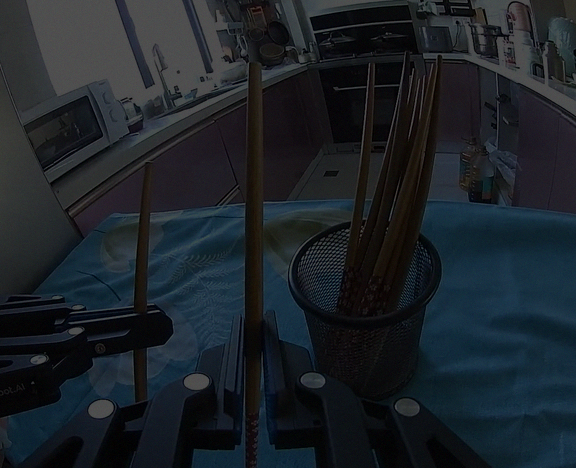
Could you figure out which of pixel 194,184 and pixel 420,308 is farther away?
pixel 194,184
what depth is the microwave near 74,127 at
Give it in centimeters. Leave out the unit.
77.2
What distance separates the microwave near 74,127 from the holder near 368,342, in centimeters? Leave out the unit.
103.7
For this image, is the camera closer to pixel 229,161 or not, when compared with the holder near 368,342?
no
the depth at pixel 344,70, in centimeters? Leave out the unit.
210.7
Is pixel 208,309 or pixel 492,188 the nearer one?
pixel 208,309
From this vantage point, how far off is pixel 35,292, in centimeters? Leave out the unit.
39.4
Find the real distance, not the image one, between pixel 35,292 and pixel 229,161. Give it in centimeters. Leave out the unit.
97.1
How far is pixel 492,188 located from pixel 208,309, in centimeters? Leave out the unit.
177.3
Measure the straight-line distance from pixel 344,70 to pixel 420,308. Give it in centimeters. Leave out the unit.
238.5
